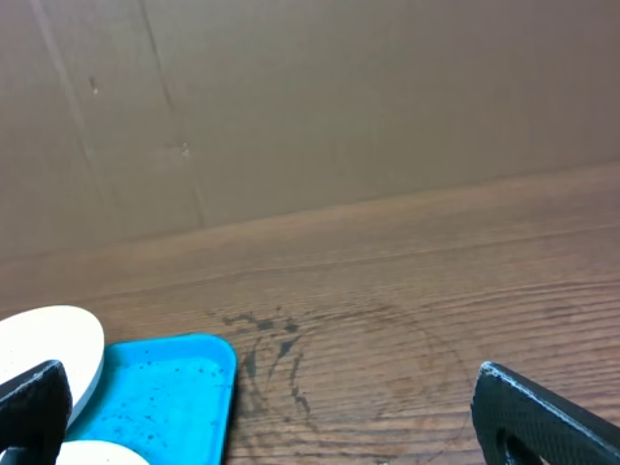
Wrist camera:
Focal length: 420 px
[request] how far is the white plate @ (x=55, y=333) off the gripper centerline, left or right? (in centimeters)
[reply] Around 22 centimeters left.
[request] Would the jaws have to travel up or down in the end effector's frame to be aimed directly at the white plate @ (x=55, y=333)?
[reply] In the gripper frame, the vertical direction toward the white plate @ (x=55, y=333) is down.
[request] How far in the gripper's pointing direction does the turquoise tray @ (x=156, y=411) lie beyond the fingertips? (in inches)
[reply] 7 inches along the approach axis.
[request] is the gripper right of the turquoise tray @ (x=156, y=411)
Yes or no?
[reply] Yes.
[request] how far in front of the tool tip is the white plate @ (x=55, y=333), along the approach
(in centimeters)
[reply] 26 centimeters or so.
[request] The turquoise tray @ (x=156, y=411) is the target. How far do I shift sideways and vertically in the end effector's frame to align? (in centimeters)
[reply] Move the gripper 9 centimeters left and 20 centimeters down.
